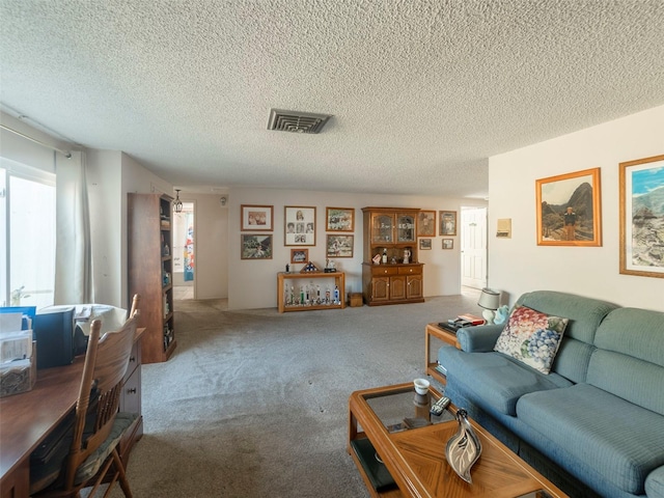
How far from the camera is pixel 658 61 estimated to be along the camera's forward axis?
4.72 ft

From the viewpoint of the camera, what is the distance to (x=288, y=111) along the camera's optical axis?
6.64 feet

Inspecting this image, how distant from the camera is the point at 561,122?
7.32 feet

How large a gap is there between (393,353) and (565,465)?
196cm

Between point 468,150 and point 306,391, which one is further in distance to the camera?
point 468,150

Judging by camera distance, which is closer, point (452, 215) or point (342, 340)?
point (342, 340)

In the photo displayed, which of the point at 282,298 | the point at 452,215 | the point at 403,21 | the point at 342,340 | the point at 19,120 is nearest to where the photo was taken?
the point at 403,21

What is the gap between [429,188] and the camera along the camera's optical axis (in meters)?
5.25

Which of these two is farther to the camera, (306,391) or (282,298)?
(282,298)

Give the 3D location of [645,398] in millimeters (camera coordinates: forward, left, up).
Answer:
(1558, -1767, -844)

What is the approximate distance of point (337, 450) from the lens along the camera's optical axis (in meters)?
1.80

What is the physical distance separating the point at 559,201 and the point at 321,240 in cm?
399

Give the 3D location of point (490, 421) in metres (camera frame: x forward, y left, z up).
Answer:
(1.89, -1.08, -1.18)

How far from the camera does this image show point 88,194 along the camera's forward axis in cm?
287

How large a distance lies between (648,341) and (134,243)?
4428mm

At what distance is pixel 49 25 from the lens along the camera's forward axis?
1.21 meters

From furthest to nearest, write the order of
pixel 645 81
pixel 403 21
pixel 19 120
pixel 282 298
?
pixel 282 298, pixel 19 120, pixel 645 81, pixel 403 21

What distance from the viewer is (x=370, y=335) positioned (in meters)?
3.94

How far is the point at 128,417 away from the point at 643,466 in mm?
2487

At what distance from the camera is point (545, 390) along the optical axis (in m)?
1.76

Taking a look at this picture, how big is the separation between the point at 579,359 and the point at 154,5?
10.1 ft

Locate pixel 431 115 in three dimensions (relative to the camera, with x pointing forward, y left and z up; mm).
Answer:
(2105, -754, 1014)

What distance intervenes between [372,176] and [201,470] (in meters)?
3.84
